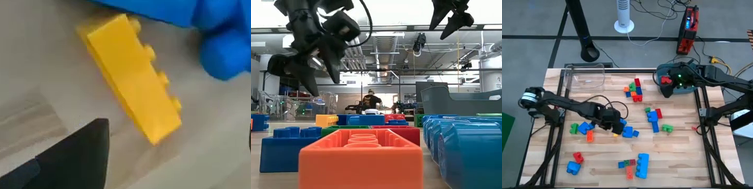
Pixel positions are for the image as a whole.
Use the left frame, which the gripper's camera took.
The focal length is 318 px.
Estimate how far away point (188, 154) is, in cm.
20.7
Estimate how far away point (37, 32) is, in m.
0.151
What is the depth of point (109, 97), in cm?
17.4
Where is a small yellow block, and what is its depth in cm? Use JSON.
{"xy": [129, 79], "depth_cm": 14.2}
